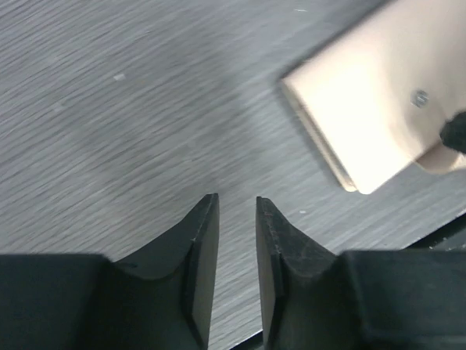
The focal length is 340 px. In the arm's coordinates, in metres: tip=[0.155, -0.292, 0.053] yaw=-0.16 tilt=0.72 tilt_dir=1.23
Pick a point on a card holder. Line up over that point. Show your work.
Card holder: at (395, 107)
Where the gripper would land: (224, 184)
Offset right in the picture ≈ 0.087 m
Offset up in the picture ≈ 0.041 m
Picture right, in the arm's axes = (cos(yaw), sin(yaw)) = (cos(-0.16), sin(-0.16)) = (0.987, -0.159)
Picture up, in the arm's axes = (-sin(yaw), cos(yaw)) = (0.159, 0.987)
Move = offset right × picture right + offset up × picture up = 0.087 × (0.987, -0.159) + 0.041 × (0.159, 0.987) = (0.092, 0.027) m
New position = tip + move = (0.155, -0.292) + (0.092, 0.027) = (0.247, -0.265) m
Distance to move = √(0.092² + 0.027²) = 0.096 m
Lined up to begin with (within 0.02 m)? 0.096 ≥ 0.02, so no
